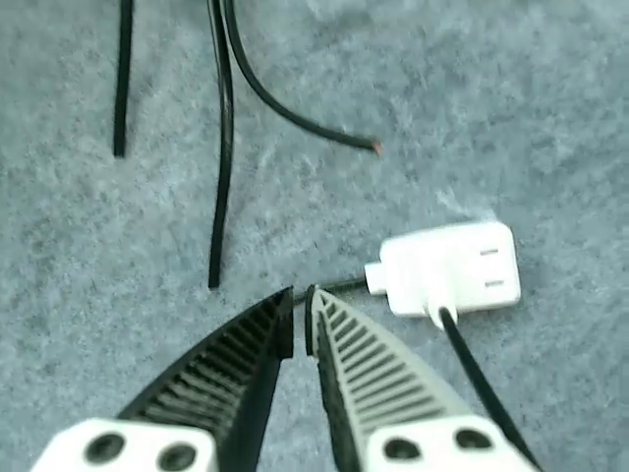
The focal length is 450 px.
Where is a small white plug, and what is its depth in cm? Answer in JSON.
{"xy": [375, 276], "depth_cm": 17.6}
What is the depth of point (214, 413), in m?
0.084
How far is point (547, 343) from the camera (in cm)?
18.7
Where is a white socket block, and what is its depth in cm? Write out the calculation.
Location: (454, 270)
Edge pixels: (370, 291), (516, 262)
Span in the image = sqrt((516 - 370)^2 + (291 - 262)^2) = 149 px
Actual span ≈ 5.4 cm
Depth = focal length * actual span / span in the image = 450 * 5.4 / 149 = 16.3 cm
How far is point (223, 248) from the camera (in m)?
0.190
